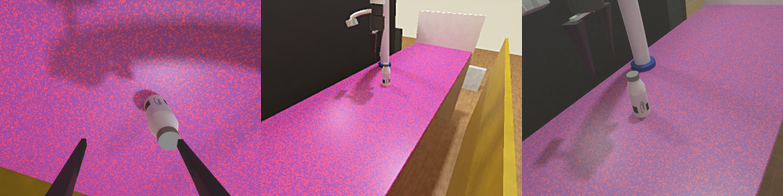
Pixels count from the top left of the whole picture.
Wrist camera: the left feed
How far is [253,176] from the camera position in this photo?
39.6 centimetres

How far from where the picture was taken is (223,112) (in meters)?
0.334

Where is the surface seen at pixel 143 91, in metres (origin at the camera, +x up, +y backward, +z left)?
(0.013, -0.314, -0.025)

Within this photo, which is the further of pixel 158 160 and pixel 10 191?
pixel 10 191

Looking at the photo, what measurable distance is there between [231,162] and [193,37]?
0.985ft

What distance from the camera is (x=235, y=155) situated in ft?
1.223

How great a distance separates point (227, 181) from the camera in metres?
0.401

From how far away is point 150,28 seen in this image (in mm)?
273

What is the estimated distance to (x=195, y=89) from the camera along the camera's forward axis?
315 mm

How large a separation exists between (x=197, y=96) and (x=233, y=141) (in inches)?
5.56

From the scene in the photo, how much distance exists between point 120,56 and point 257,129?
0.322 metres

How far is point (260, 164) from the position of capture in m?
0.382

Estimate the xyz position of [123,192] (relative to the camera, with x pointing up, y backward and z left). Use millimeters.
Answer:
(-252, -415, 19)

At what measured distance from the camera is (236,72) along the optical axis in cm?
30.4

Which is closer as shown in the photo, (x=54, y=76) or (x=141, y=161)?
(x=54, y=76)

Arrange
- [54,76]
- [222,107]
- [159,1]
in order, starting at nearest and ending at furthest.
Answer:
[159,1] < [54,76] < [222,107]

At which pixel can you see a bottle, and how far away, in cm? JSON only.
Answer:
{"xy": [162, 122], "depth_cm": 22.8}

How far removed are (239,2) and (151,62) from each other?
16.3 cm
